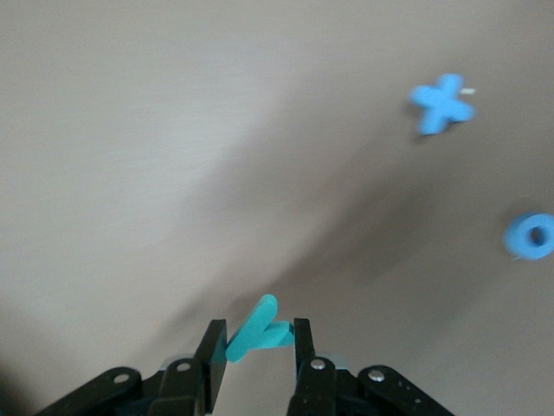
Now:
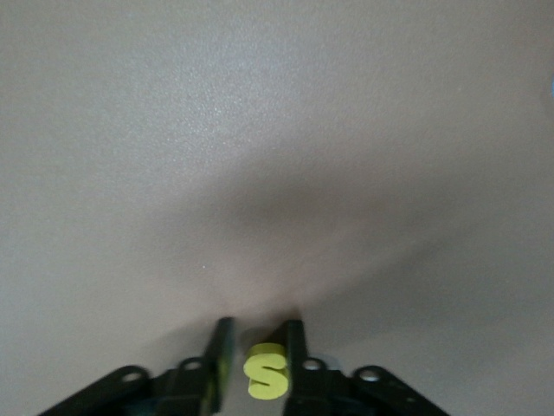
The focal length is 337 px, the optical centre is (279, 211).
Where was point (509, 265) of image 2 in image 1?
[505, 366]
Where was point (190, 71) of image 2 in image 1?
[247, 291]
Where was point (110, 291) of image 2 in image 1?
out of view
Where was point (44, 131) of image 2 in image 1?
[151, 352]
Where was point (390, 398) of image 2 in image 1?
on the gripper
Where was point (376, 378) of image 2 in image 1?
on the gripper
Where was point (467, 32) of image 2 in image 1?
[436, 222]
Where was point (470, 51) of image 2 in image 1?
[442, 234]
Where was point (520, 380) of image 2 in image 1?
out of view
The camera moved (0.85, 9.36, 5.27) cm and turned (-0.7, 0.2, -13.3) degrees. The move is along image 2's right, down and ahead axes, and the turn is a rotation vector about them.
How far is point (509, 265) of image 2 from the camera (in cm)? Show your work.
Match in image 1: (505, 366)
Lens distortion: small
With the camera's turn undone = (505, 366) rotated by (0.7, -0.2, 13.3) degrees = (461, 408)
Disparity in y = 408 - 265 = 143 px
Pixels from centre = 408 - 211 = 197 px
Depth = (focal length × move down - pixels from centre × move ahead) / disparity = (337 × 9.36 - 197 × 5.27) / 143 = (3154.32 - 1038.19) / 143 = 2116.13 / 143 = 14.8 cm
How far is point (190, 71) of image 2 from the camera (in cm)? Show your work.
Match in image 1: (247, 291)
Lens distortion: small
With the camera's turn undone = (247, 291) rotated by (0.7, -0.2, 13.3) degrees = (229, 277)
Disparity in y = 277 - 71 = 206 px
Pixels from centre = 277 - 211 = 66 px
Depth = (focal length × move down - pixels from centre × move ahead) / disparity = (337 × 9.36 - 66 × 5.27) / 206 = (3154.32 - 347.82) / 206 = 2806.5 / 206 = 13.6 cm
